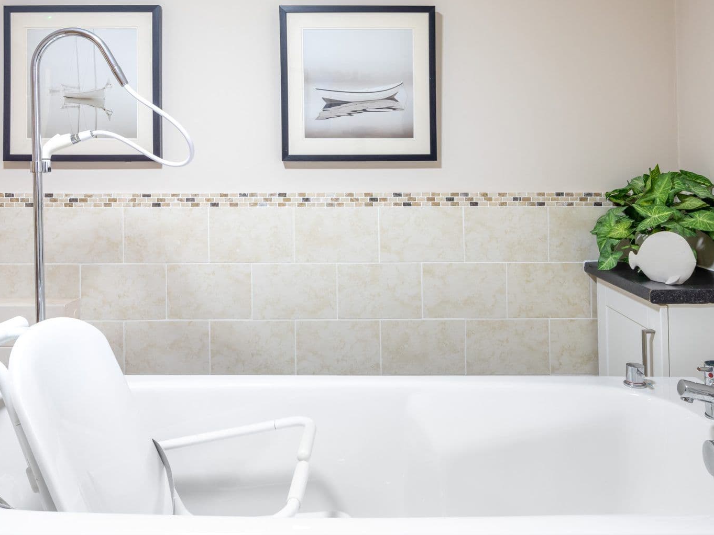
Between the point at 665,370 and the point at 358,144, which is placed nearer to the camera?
the point at 665,370

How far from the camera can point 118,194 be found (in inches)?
110

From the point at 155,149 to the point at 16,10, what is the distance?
688mm

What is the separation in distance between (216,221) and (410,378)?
1.05 metres

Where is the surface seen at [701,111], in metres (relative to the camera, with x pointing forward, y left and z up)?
(2.60, -1.17, 0.53)

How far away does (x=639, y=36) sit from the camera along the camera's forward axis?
2.77 metres

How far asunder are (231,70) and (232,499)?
1.53 meters

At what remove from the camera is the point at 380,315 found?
278 cm

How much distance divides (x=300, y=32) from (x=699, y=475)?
1.95 m

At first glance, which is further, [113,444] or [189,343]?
[189,343]

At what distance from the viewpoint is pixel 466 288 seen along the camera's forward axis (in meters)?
2.77

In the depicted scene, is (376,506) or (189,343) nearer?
(376,506)

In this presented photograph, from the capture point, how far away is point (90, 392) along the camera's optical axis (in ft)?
5.09

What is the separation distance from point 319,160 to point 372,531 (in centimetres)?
186

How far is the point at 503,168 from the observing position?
277 centimetres

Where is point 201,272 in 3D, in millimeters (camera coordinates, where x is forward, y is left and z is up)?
(2779, 567, -21)

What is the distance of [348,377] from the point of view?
211 cm

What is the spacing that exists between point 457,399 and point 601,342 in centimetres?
89

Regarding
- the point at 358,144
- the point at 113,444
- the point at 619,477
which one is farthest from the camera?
the point at 358,144

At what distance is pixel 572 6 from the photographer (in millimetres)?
2762

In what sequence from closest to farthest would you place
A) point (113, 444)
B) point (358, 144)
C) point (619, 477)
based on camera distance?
point (113, 444)
point (619, 477)
point (358, 144)

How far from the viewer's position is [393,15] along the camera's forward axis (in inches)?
108

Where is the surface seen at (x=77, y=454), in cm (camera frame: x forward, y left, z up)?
(141, 52, -35)
